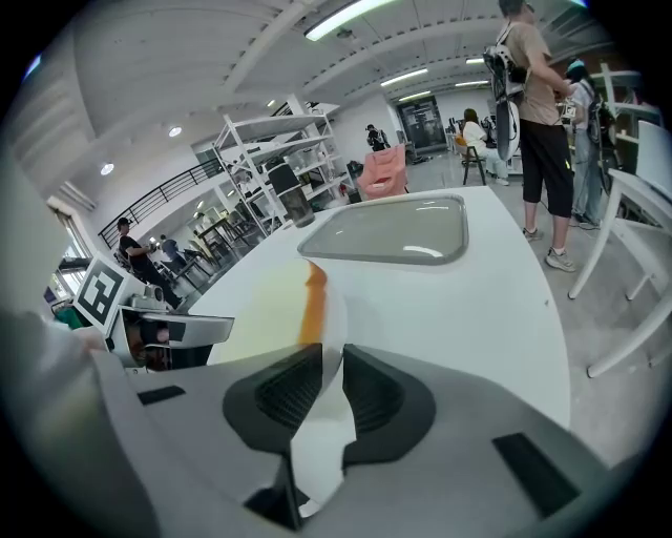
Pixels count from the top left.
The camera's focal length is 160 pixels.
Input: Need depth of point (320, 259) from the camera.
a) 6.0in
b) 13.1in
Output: b) 13.1in
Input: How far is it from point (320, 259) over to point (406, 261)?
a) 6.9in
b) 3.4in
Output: a) 6.9in
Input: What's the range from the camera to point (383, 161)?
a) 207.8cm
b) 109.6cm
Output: a) 207.8cm
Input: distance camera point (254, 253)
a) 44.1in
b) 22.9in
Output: b) 22.9in
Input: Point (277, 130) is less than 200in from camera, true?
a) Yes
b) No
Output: a) Yes
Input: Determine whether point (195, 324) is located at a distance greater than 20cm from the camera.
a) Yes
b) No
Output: b) No
